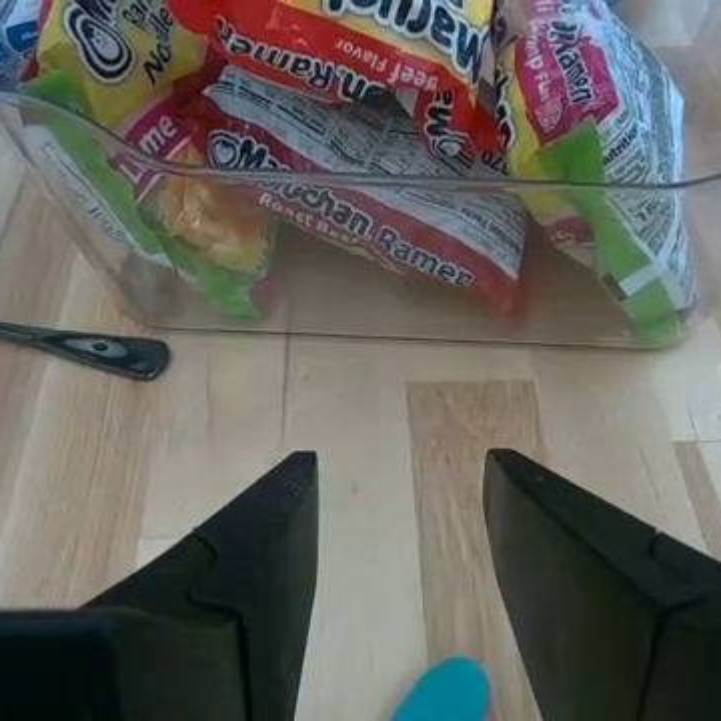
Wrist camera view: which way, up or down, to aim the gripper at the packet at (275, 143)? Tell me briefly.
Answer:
Up, as the camera sees it.
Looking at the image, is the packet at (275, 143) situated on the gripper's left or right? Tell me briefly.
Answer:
Looks like left.
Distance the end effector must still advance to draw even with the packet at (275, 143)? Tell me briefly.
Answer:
Estimated 135 millimeters.
